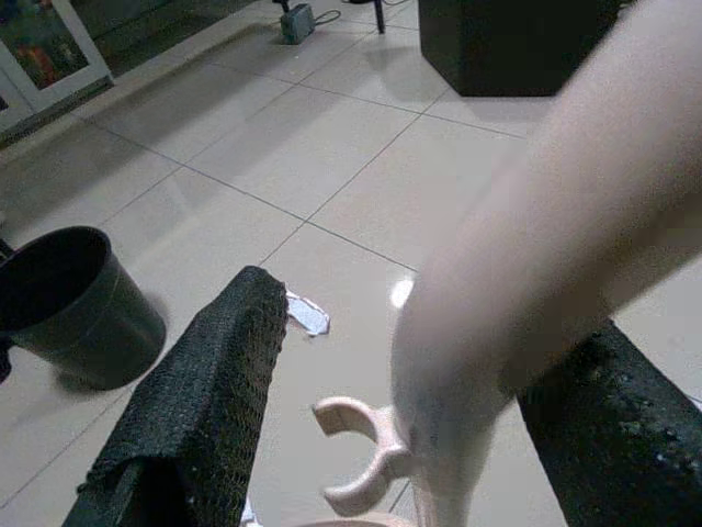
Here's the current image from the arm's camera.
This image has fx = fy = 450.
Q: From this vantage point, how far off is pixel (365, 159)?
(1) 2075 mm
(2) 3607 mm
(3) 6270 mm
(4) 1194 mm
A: 4
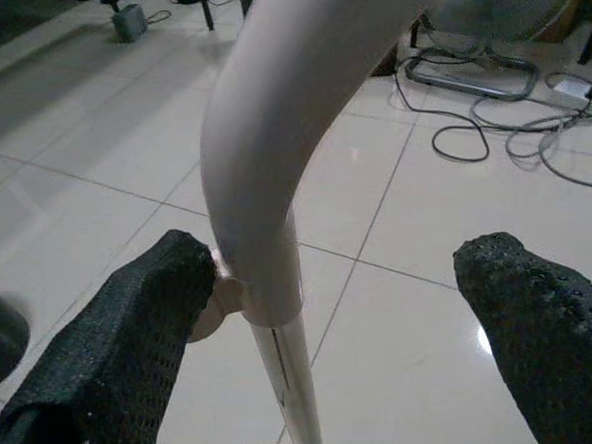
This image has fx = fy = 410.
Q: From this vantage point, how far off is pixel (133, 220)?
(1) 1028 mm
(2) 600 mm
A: 1
